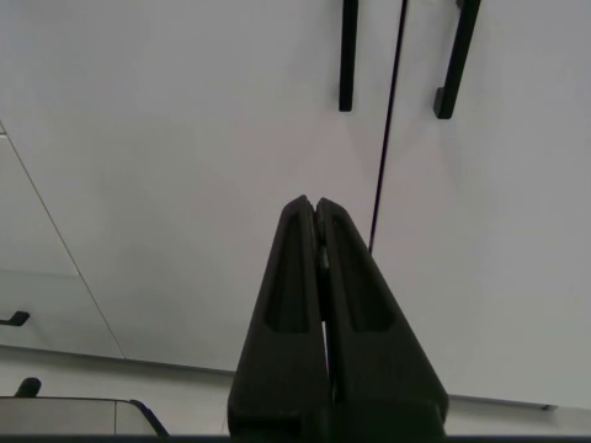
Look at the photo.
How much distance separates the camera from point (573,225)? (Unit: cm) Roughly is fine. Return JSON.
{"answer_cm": 40}
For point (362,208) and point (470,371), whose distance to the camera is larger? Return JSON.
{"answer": "point (470,371)"}
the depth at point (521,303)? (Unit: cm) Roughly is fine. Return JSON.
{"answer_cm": 48}
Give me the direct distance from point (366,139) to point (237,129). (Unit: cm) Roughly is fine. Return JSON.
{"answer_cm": 12}
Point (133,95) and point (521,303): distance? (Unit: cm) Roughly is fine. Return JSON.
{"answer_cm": 48}
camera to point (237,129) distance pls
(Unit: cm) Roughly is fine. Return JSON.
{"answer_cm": 38}
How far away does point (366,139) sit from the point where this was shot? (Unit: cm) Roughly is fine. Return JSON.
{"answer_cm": 37}
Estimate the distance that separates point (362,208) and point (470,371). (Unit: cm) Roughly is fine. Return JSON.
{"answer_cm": 33}
